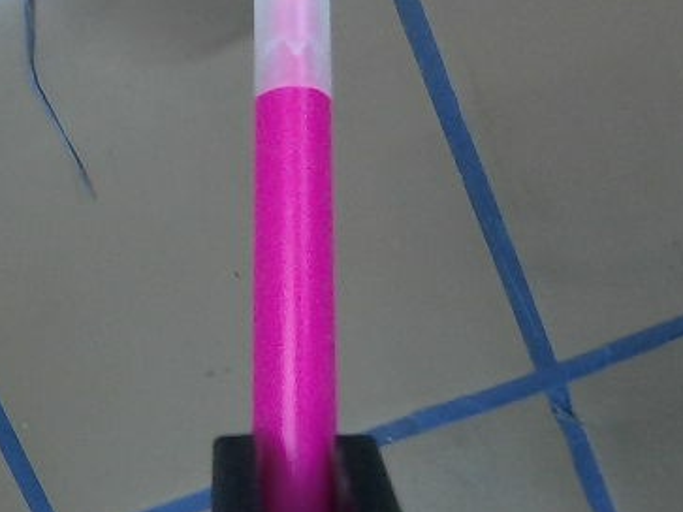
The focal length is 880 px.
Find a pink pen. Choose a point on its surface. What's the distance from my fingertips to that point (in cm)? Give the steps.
Where the fingertips would meet: pixel (293, 490), depth: about 16.0 cm
Pink pen: pixel (294, 221), depth: about 16.3 cm
Forward = object depth - fingertip depth = 16.3 - 16.0 = 0.3 cm
Right of the fingertips: about 0.0 cm
Down from the fingertips: about -4.9 cm
Straight-line distance = sqrt(forward^2 + right^2 + down^2) = sqrt(0.3^2 + 0.0^2 + (-4.9)^2) = 4.9 cm
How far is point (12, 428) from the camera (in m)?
0.40
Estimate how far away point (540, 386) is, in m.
0.39
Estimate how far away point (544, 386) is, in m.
0.39
